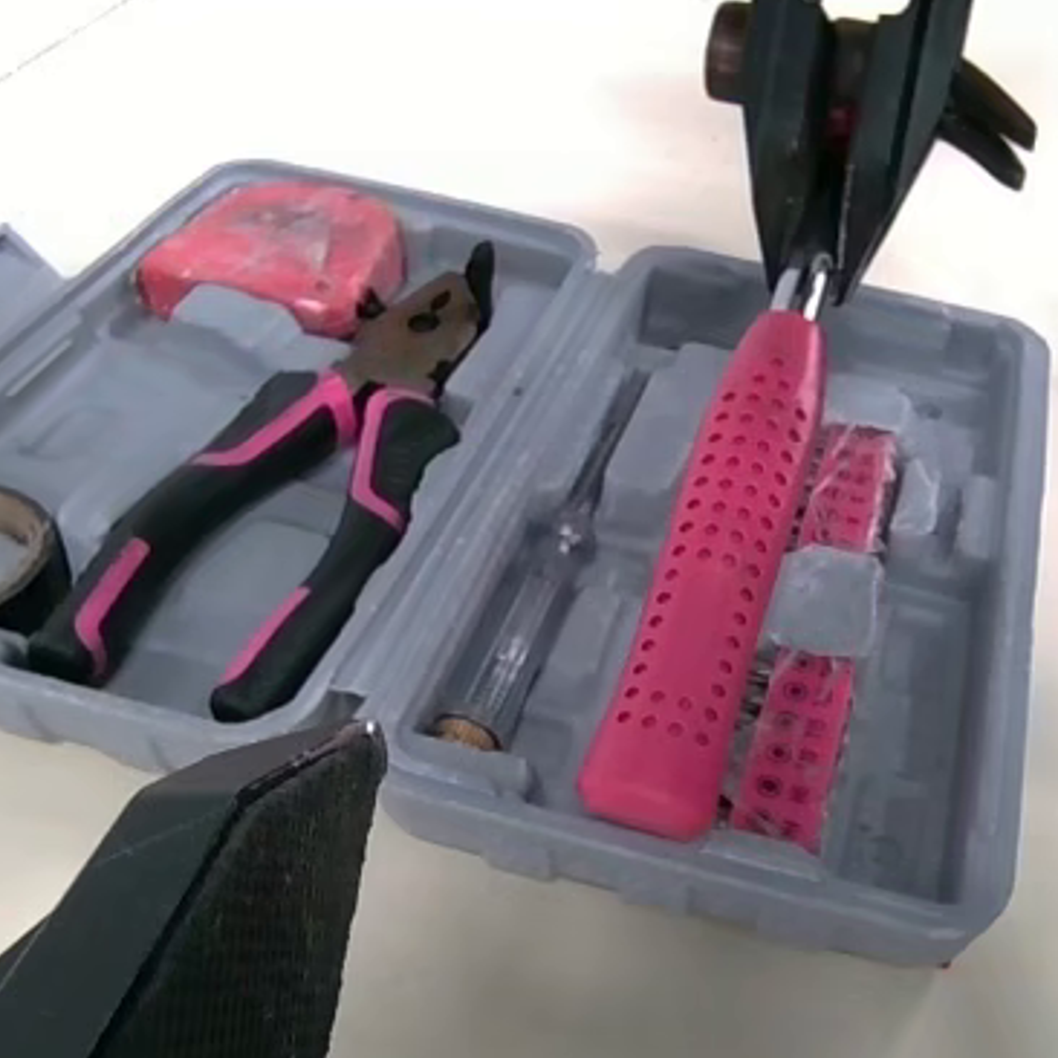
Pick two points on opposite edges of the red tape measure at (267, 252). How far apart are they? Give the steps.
Physical size: about 6.3 cm
Endpoints: (163, 239), (401, 270)
Size in pixels = sqrt((401 - 163)^2 + (270 - 239)^2) = 240 px
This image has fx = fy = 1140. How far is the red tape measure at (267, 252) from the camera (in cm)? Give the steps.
Distance = focal length * physical size / size in pixels = 1140 * 6.3 / 240 = 29.9 cm
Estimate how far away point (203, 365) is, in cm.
28.1
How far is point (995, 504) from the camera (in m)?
0.273
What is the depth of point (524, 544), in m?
0.249
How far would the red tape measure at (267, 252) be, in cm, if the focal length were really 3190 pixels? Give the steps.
Distance = focal length * physical size / size in pixels = 3190 * 6.3 / 240 = 83.7 cm
